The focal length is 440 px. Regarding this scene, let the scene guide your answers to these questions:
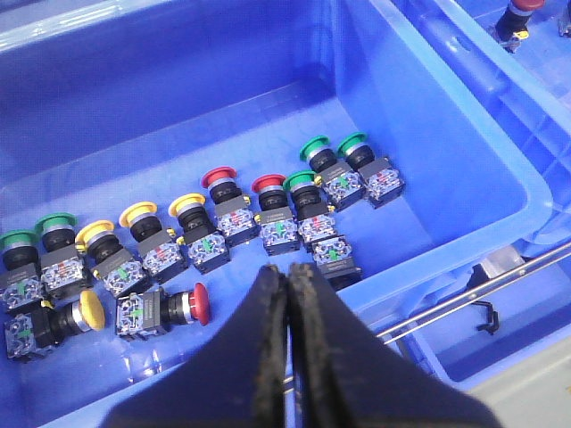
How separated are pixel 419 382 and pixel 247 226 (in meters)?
0.369

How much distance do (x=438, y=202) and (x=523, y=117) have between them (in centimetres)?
10.1

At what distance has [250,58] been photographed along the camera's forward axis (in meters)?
0.484

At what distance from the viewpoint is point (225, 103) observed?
1.722 feet

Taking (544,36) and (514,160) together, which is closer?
(514,160)

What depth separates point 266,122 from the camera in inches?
20.43

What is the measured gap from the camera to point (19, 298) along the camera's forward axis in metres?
0.395

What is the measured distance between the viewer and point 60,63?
396 millimetres

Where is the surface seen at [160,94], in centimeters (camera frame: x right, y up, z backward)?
(-13.6, 10.7, -47.3)

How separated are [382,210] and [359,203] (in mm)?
25

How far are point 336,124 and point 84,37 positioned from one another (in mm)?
273

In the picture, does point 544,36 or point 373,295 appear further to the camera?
point 544,36

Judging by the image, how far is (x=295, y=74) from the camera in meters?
0.535

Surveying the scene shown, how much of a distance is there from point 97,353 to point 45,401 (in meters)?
0.055

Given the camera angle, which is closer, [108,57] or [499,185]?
[499,185]

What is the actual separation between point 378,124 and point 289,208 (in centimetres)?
12.7

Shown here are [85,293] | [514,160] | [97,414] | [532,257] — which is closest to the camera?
[97,414]

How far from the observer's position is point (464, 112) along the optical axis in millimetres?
315

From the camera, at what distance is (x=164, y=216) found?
45.9 cm

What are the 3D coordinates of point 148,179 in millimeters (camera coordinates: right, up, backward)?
(-153, 16, -486)

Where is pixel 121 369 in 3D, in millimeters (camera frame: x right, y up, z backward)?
(-145, -154, -388)

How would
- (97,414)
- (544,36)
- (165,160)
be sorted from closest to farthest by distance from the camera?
1. (97,414)
2. (165,160)
3. (544,36)

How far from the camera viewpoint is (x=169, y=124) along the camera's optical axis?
515mm
